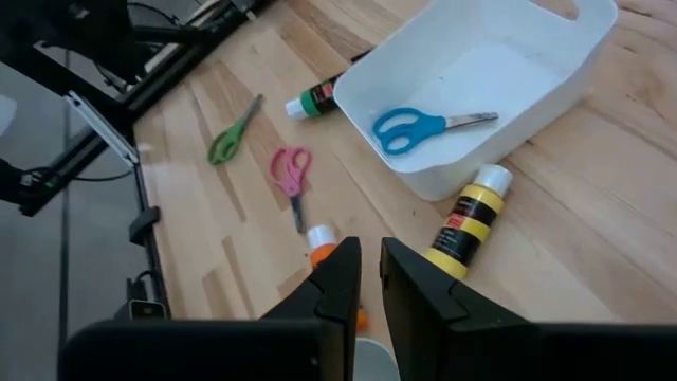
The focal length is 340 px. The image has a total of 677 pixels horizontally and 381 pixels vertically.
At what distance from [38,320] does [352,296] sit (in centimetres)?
265.7

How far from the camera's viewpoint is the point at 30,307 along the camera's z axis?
2048 mm

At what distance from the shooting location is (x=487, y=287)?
27.6 centimetres

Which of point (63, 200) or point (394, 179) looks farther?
point (63, 200)

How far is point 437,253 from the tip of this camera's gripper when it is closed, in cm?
17.8

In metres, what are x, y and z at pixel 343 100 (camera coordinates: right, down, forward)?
(0.004, -0.089, 0.330)

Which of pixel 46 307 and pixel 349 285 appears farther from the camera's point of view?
pixel 46 307

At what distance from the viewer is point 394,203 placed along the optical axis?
0.343 m

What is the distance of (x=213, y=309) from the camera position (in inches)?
15.32

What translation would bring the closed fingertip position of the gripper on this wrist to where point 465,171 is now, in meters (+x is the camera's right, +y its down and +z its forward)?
(0.097, -0.036, 0.181)

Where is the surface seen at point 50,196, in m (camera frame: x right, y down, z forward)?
(-0.572, 0.006, 0.675)

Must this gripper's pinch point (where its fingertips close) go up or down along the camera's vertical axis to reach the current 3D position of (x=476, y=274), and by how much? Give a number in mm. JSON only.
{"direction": "down", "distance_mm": 49}

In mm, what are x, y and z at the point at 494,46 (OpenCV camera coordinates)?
(164, -155, 360)

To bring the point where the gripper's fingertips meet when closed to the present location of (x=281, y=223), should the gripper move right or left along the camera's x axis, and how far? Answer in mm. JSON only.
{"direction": "left", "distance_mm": 76}

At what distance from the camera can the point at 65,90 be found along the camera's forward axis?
1.845 ft

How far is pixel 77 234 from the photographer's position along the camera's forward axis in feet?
7.085

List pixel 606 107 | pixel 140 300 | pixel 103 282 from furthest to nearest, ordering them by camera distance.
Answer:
pixel 103 282, pixel 140 300, pixel 606 107

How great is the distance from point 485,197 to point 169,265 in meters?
0.393

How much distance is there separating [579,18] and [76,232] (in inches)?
106.23

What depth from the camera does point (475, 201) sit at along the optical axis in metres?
0.274

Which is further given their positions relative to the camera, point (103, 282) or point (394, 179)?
point (103, 282)

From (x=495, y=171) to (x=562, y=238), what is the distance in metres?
0.071

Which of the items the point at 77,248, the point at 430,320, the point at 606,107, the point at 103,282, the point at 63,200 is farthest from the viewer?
the point at 63,200

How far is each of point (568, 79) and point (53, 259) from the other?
2792 millimetres

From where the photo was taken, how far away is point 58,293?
198.1 centimetres

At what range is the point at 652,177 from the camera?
0.842 feet

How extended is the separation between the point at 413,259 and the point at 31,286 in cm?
289.4
